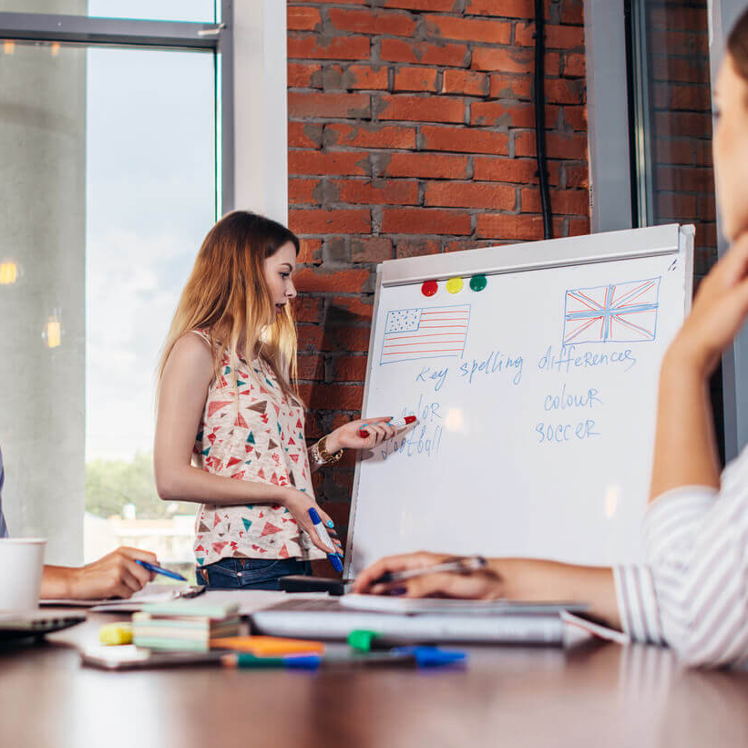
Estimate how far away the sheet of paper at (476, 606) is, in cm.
89.3
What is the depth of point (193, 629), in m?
0.84
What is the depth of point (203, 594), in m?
1.17
